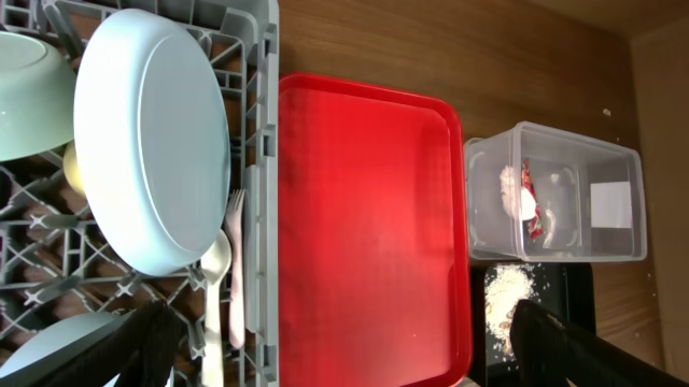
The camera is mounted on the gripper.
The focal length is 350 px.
Camera distance of the spot at pixel (672, 224), in centimeters? Round it. Digits only.
Answer: 73
Camera distance of the spot at pixel (413, 42), in centimeters? Round it. Digits only.
Answer: 51
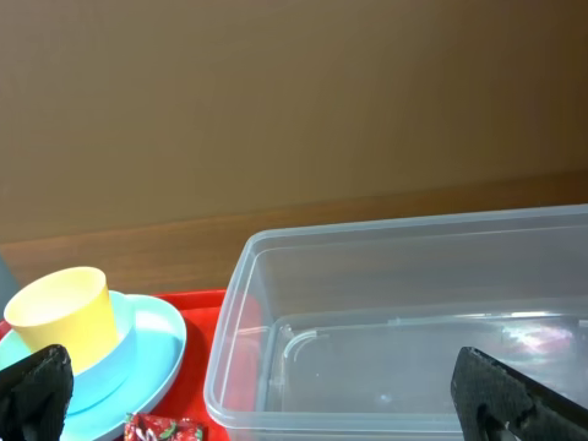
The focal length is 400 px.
Camera distance of the spot at pixel (221, 286), in centimeters? Round it. Digits only.
Answer: 46
Camera distance of the spot at pixel (515, 158), in centimeters? Round it. Digits only.
Answer: 60
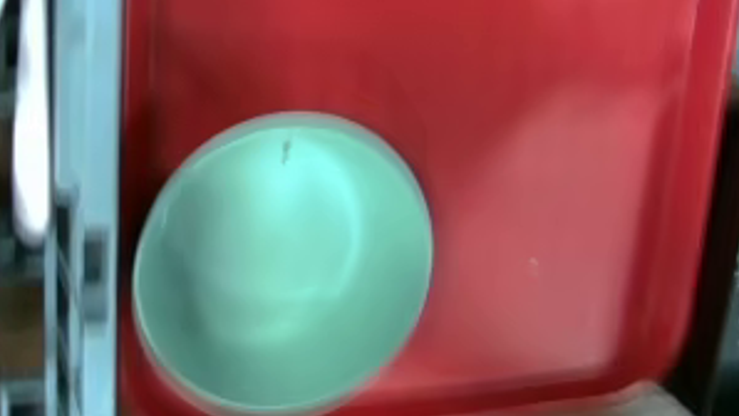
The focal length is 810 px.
Camera distance of the spot at pixel (212, 372), in centimeters? Round it. Digits only.
Answer: 33
Camera distance of the spot at pixel (204, 268), in centimeters? Round it. Digits only.
Answer: 34
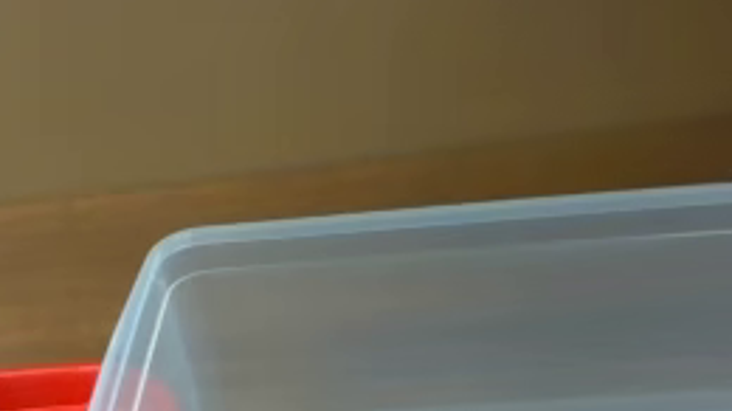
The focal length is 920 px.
Camera distance of the spot at pixel (502, 80), in centimeters? Round it. Digits only.
Answer: 61
Camera distance of the spot at pixel (463, 266), in centimeters? Round it. Digits only.
Answer: 33
